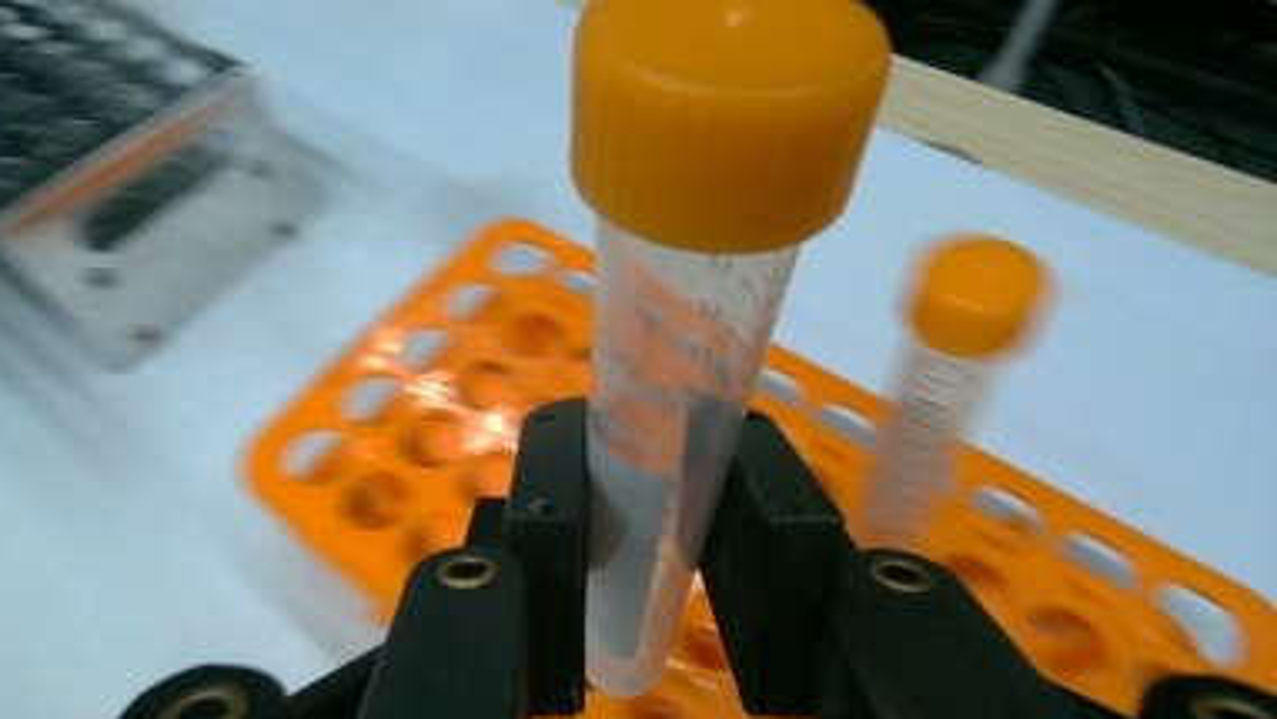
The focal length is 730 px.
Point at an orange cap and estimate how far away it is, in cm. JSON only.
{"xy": [727, 88], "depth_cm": 4.4}
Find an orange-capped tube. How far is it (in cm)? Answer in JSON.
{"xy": [977, 292], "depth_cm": 11.6}
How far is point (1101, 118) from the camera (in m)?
1.374
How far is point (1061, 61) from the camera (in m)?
1.477
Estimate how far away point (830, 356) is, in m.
0.270
